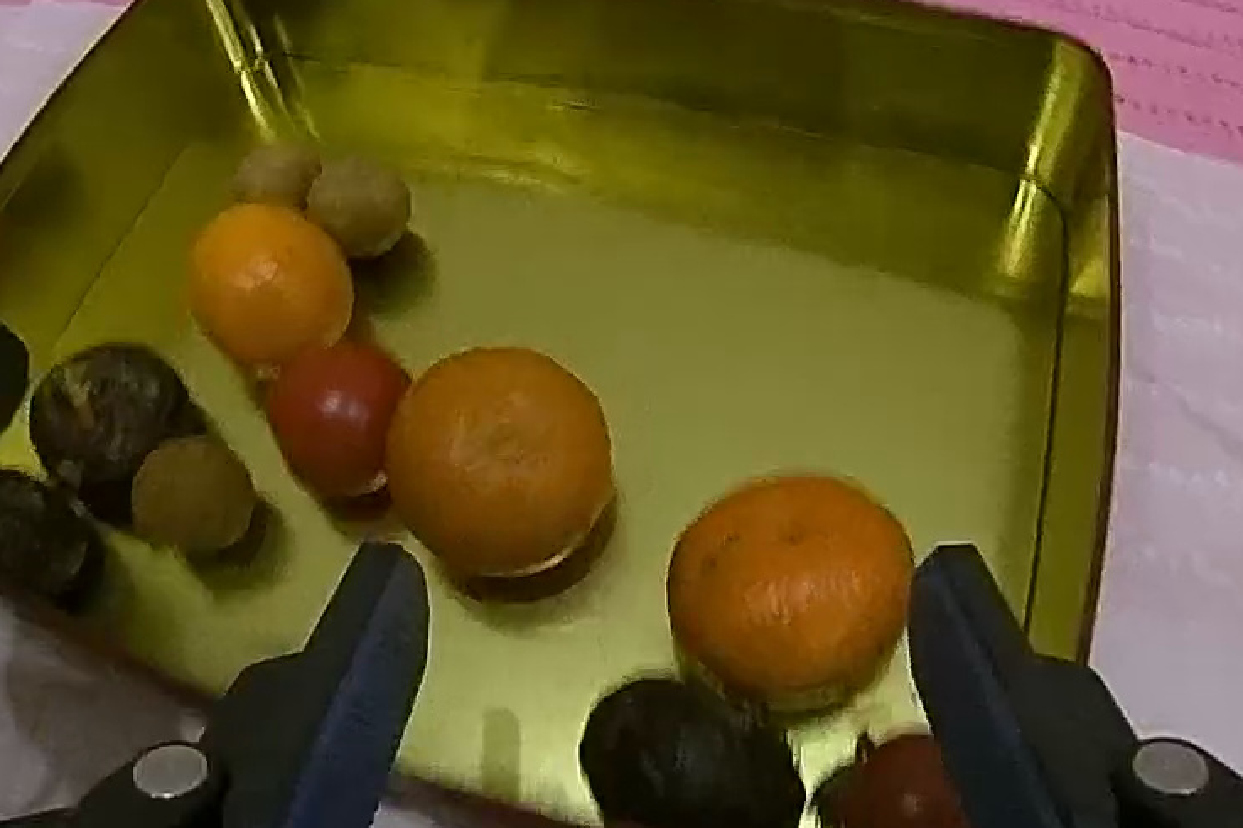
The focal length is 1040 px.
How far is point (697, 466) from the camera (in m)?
0.21
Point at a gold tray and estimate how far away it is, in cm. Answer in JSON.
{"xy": [807, 231], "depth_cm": 24.3}
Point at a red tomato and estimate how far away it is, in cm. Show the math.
Pixel: (338, 392)
Edges: (310, 489), (351, 339)
Size in the image = sqrt((351 - 310)^2 + (489 - 339)^2) = 156 px
True size: about 3.1 cm
Distance = focal length * true size / size in the image = 1040 * 3.1 / 156 = 20.7 cm
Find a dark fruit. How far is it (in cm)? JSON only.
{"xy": [675, 758], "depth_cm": 14.0}
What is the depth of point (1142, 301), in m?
0.23
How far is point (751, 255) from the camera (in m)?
0.24
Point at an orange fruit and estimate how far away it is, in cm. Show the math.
Pixel: (498, 437)
Edges: (499, 348), (499, 577)
Size in the image = 577 - 348 = 229 px
True size: about 4.1 cm
Distance = focal length * true size / size in the image = 1040 * 4.1 / 229 = 18.6 cm
